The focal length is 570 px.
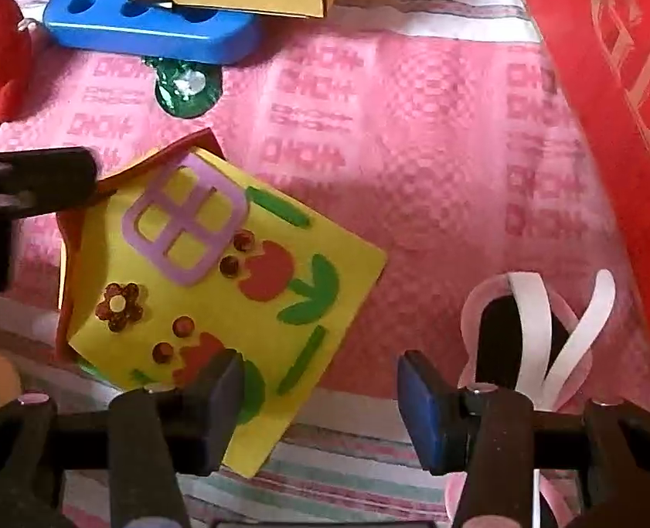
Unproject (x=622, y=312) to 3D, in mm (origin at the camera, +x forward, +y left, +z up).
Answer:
(214, -122, -22)

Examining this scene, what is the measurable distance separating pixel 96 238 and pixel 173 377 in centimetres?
5.7

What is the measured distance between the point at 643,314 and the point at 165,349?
0.583 ft

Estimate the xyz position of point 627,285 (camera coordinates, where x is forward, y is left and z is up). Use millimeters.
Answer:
(217, -126, -11)

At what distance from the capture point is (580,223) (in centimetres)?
23.1

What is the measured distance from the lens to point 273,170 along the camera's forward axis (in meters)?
0.260

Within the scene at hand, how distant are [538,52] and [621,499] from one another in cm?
25.0

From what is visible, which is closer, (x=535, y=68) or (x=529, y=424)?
(x=529, y=424)

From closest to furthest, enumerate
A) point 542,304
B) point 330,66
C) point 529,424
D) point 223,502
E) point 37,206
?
point 529,424
point 37,206
point 542,304
point 223,502
point 330,66

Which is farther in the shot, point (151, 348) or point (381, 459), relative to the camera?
point (381, 459)

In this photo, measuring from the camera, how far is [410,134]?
256 mm

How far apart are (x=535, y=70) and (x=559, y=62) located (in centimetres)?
1.9

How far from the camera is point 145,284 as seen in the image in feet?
0.557

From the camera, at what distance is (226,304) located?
0.516 ft

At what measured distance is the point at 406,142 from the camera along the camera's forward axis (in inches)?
10.03

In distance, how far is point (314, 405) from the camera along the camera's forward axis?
225mm

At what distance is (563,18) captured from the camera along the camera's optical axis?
222mm

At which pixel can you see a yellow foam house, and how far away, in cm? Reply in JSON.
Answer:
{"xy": [216, 280], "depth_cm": 16.3}
